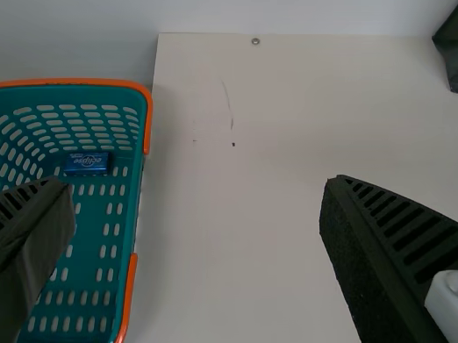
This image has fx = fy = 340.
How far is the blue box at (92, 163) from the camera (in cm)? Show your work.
Physical size ≈ 7.8 cm
Opposite edges: (66, 163), (108, 163)
Size in the image = 108 - 66 = 42 px
Depth = focal length × physical size / size in the image = 340 × 7.8 / 42 = 63.1 cm
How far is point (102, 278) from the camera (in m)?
0.549
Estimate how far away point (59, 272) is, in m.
0.553
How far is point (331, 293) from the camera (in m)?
0.410
